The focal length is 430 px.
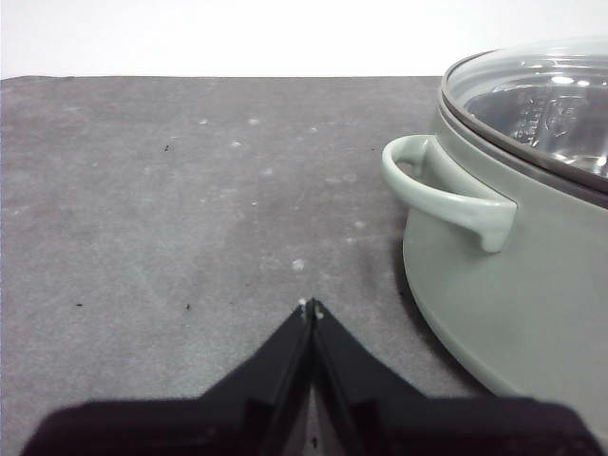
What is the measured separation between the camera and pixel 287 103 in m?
0.622

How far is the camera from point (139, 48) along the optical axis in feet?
2.302

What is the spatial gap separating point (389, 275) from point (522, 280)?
14.2 centimetres

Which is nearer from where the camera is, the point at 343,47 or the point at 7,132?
the point at 7,132

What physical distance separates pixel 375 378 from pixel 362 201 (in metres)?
0.323

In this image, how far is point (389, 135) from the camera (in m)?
0.532

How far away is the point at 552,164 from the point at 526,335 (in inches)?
2.92

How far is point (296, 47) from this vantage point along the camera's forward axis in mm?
716

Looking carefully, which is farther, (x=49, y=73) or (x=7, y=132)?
(x=49, y=73)

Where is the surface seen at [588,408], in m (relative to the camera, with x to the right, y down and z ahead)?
(0.113, 0.073, 0.176)

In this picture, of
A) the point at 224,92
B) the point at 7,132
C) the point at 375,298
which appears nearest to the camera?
the point at 375,298

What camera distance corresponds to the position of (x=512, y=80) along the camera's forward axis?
291mm

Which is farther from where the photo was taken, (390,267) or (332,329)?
(390,267)

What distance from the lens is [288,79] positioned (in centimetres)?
71.5

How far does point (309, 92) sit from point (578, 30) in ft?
1.564

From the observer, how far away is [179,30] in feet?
2.262

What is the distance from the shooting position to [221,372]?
246 mm

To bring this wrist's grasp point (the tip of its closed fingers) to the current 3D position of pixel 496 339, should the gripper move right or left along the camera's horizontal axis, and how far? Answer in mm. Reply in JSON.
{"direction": "right", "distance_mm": 85}

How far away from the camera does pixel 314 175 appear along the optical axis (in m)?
0.444

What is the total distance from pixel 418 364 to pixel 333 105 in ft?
1.463

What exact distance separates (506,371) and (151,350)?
0.194 m

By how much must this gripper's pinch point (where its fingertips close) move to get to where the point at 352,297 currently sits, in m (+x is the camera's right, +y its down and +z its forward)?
(0.029, 0.021, 0.165)

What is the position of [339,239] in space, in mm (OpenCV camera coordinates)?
(23, 9, 352)

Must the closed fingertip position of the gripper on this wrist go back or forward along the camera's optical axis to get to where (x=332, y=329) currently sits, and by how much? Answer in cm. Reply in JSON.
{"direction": "back", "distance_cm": 2.4}

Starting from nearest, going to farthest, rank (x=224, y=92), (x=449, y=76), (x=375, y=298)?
(x=449, y=76) → (x=375, y=298) → (x=224, y=92)

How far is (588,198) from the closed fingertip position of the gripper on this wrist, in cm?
10.3

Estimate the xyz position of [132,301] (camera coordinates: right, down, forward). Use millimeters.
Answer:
(-120, 49, 291)
